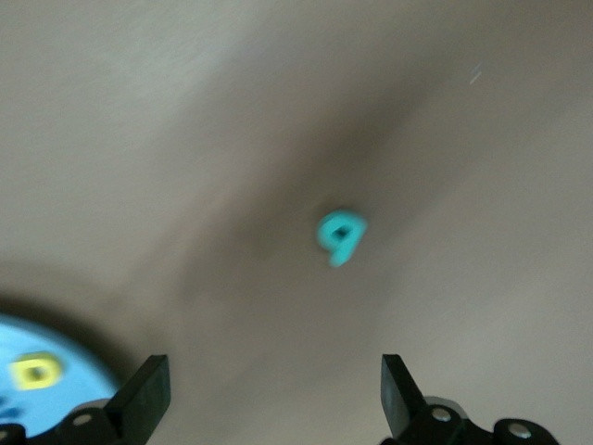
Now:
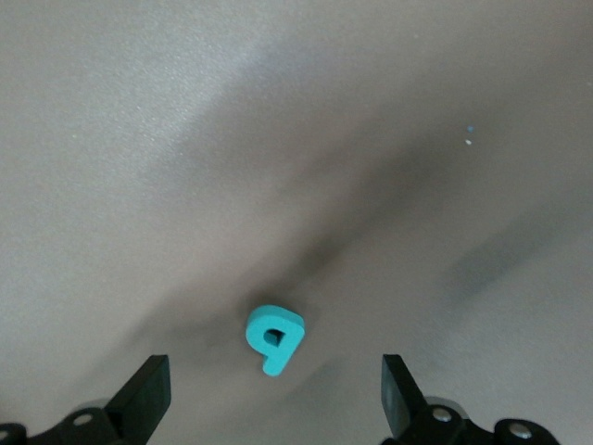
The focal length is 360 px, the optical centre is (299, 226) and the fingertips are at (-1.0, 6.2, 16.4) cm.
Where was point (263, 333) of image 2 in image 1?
[329, 234]
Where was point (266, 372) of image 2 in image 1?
[332, 264]
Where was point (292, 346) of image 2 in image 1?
[355, 238]
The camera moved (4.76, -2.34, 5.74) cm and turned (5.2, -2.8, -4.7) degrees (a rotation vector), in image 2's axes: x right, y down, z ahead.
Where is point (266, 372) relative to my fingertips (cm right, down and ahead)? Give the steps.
Same point in image 1: (332, 264)
Lens distortion: small
Without the rotation = (332, 264) rotated by (-5.2, 2.8, 4.7) degrees = (346, 301)
Shift in x = 346 - 266 = 80 px
Pixels from centre = 346 - 299 = 47 px
Depth = (focal length · move right - pixels from centre · move ahead) / shift = (360 · 4.76 - 47 · 5.74) / 80 = (1713.6 - 269.78) / 80 = 1443.82 / 80 = 18.0 cm
Right of the camera = (x - centre x) · depth / focal length = (266 - 299) · 18.0 / 360 = -1.6 cm
Down from the camera = (y - centre y) · depth / focal length = (372 - 226) · 18.0 / 360 = 7.3 cm
From the fingertips = (right, down, depth) - fingertips = (-1.6, 7.3, 18.0) - (-1.0, 6.2, 16.4) = (-0.6, 1.1, 1.6) cm
Is that point where the fingertips would close? maybe
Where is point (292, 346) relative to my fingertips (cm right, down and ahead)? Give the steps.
Same point in image 1: (355, 238)
Lens distortion: small
Without the rotation = (355, 238) rotated by (-5.2, 2.8, 4.7) degrees = (371, 276)
Shift in x = 371 - 292 = 79 px
Pixels from centre = 371 - 299 = 72 px
Depth = (focal length · move right - pixels from centre · move ahead) / shift = (360 · 4.76 - 72 · 5.74) / 79 = (1713.6 - 413.28) / 79 = 1300.32 / 79 = 16.5 cm
Right of the camera = (x - centre x) · depth / focal length = (292 - 299) · 16.5 / 360 = -0.3 cm
Down from the camera = (y - centre y) · depth / focal length = (346 - 226) · 16.5 / 360 = 5.5 cm
From the fingertips = (right, down, depth) - fingertips = (-0.3, 5.5, 16.5) - (-1.0, 6.2, 16.4) = (0.7, -0.7, 0.1) cm
Is that point where the fingertips would close? yes
